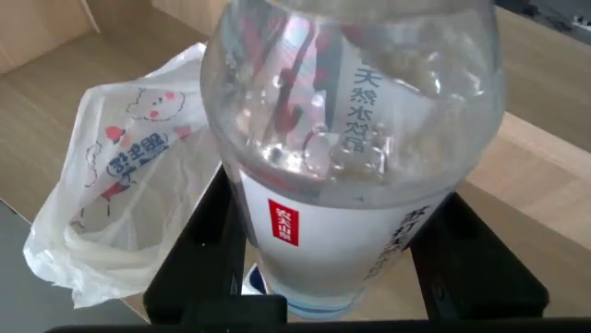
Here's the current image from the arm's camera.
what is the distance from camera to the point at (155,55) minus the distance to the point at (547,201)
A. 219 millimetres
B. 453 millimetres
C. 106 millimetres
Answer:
C
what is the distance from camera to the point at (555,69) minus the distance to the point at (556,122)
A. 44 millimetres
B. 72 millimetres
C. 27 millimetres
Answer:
A
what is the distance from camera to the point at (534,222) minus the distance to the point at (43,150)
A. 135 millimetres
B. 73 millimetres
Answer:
B
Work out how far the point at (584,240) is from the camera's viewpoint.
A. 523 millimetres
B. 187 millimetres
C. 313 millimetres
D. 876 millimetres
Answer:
A
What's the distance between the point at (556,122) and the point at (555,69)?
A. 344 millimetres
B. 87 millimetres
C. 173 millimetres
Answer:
B
